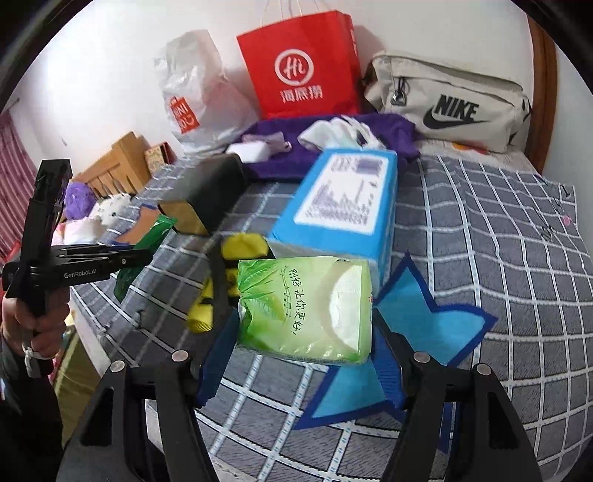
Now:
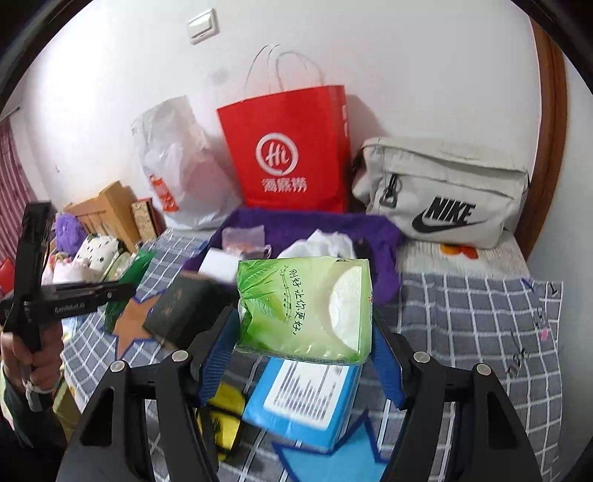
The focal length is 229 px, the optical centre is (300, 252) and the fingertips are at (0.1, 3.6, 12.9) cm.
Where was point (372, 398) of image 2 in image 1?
[412, 243]
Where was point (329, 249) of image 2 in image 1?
[349, 128]
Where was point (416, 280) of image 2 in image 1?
[433, 158]
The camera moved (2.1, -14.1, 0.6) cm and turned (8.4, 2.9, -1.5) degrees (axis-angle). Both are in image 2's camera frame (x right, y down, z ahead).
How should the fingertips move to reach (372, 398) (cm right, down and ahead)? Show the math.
Match in image 1: (412, 243)
Lens distortion: too large to triangulate
Depth by eye ~ 21.1 cm
Right of the camera ~ 8.0 cm
Down from the camera ~ 16.5 cm
From the fingertips = (right, down, depth) - fingertips = (8.0, 16.5, 21.1) - (0.1, 3.6, 12.9) = (7.9, 12.9, 8.2) cm
Between the fingers? no
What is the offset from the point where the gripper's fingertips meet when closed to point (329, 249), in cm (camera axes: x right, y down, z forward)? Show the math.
Match in image 1: (349, 128)
Lens distortion: too large to triangulate
Depth by eye ~ 33.8 cm
Right of the camera = (x - centre x) * depth / focal length = (329 - 300) * 33.8 / 229 = 4.3 cm
Down from the camera = (y - centre y) * depth / focal length = (249 - 252) * 33.8 / 229 = -0.4 cm
From the fingertips = (right, down, depth) - fingertips = (4.3, -0.4, 33.8) - (0.1, 3.6, 12.9) = (4.2, -4.0, 20.9) cm
Between the fingers? no
